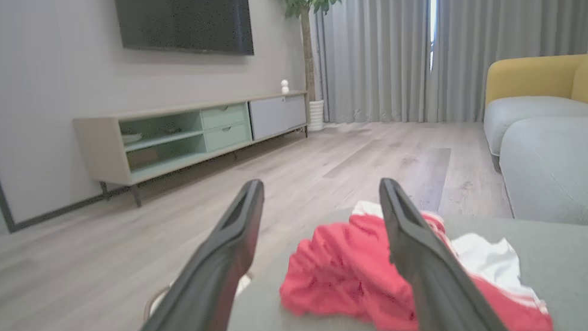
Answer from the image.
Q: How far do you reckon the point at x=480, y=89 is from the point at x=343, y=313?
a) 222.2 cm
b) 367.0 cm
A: b) 367.0 cm
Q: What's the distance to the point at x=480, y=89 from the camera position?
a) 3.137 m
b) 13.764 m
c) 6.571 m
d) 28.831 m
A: a) 3.137 m
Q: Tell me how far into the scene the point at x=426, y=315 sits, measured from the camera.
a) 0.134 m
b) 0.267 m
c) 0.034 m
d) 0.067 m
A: d) 0.067 m
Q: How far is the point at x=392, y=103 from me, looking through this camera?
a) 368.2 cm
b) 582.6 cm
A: a) 368.2 cm
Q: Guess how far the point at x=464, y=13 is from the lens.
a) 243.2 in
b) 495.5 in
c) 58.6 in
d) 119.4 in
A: d) 119.4 in
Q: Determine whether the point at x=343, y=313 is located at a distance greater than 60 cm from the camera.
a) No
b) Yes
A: a) No
